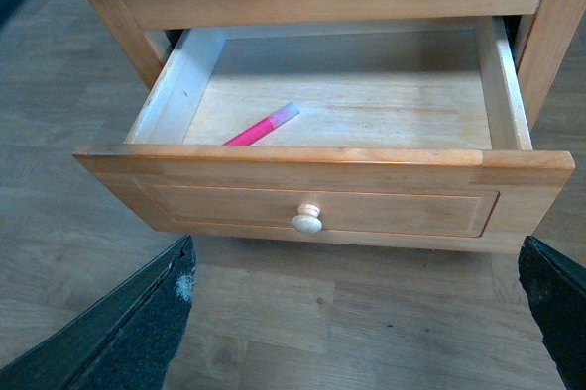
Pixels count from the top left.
Question: If the end effector travels 50 centimetres straight along where it's pointed, does it stop short of the drawer at (380, 133)?
Answer: no

Question: How far across, left or right, is the pink marker from the jaws?
Answer: That's 4.3 centimetres to the left.

Question: Given the gripper's current pointing direction, how far ahead of the fingertips is the pink marker?
Answer: Something like 33.7 centimetres.

Question: Tell me the sideways offset of the drawer at (380, 133) relative to the end effector.
Answer: Probably 5.7 centimetres to the right.

